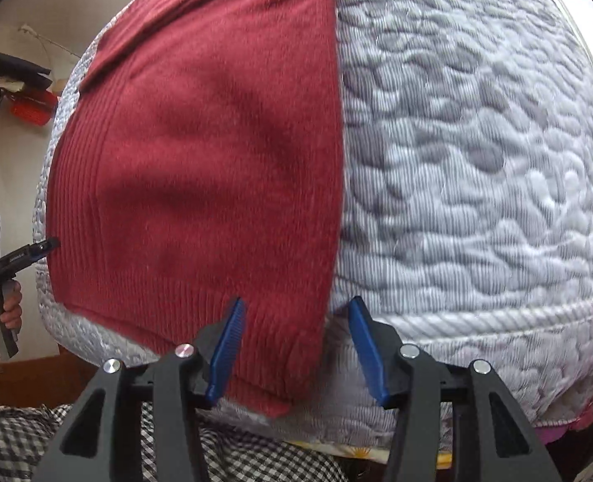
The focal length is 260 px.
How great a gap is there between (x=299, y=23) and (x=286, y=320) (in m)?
0.208

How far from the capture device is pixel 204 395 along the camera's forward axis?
0.061m

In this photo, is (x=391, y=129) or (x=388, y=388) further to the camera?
(x=391, y=129)

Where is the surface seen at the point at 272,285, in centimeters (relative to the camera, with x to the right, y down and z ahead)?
(-1.4, 2.6, 14.5)

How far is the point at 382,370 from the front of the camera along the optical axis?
0.231ft

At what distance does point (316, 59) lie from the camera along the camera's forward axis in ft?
0.445

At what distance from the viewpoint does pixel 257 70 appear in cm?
15.0

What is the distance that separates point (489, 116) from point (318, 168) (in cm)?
11.8

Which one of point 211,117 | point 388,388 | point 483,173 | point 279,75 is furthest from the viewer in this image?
point 211,117

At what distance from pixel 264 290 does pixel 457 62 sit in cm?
20.2

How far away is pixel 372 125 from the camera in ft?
0.453

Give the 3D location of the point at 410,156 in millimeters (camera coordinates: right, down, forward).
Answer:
(66, -50, 133)

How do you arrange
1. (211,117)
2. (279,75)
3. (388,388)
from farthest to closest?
(211,117) → (279,75) → (388,388)

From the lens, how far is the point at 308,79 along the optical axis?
13.8 cm

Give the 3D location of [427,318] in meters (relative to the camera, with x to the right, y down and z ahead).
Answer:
(0.071, 0.042, 0.121)

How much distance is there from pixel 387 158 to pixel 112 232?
0.237 metres

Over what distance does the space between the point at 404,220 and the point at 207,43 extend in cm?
22.8

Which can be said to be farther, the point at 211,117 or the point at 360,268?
the point at 211,117

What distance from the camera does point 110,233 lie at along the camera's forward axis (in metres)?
0.196

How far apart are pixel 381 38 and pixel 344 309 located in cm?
18.4

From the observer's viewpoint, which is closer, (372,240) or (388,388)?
(388,388)

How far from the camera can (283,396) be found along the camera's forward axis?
14.6cm

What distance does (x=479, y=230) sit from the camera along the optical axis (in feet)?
0.383
